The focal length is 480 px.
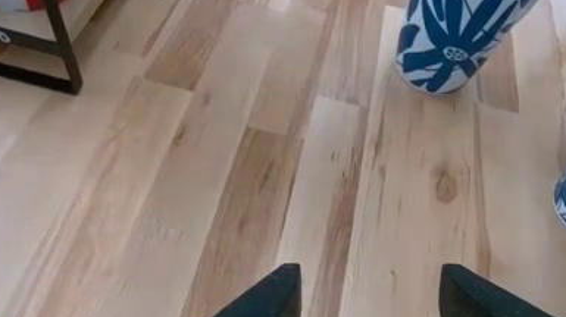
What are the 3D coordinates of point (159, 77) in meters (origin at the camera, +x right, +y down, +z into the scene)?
(-0.090, -0.059, 0.372)

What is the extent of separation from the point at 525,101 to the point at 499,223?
0.144m

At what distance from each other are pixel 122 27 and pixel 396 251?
0.273 meters

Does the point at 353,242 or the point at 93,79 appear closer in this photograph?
the point at 353,242

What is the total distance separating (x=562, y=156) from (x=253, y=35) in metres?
0.279

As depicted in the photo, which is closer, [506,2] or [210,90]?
[506,2]

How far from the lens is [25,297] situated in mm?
262

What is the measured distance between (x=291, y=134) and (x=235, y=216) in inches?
3.20

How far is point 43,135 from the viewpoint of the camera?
1.070ft

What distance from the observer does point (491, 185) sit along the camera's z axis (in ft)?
1.147

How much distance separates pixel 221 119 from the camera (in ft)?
1.164

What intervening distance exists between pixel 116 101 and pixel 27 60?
0.068 metres

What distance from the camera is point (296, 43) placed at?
0.416 meters

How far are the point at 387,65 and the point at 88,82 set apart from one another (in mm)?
236

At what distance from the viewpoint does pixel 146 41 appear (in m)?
0.393

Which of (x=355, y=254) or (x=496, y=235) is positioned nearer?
(x=355, y=254)

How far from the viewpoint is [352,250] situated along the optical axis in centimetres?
30.2

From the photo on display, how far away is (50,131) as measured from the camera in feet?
1.080

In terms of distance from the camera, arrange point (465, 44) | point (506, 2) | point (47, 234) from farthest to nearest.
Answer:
point (465, 44), point (506, 2), point (47, 234)

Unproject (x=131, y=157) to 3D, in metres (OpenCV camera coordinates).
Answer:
(-0.098, 0.000, 0.325)

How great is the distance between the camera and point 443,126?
380 millimetres

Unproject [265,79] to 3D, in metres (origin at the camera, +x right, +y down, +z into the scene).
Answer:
(-0.012, -0.061, 0.385)

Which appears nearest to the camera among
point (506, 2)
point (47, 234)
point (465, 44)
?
point (47, 234)
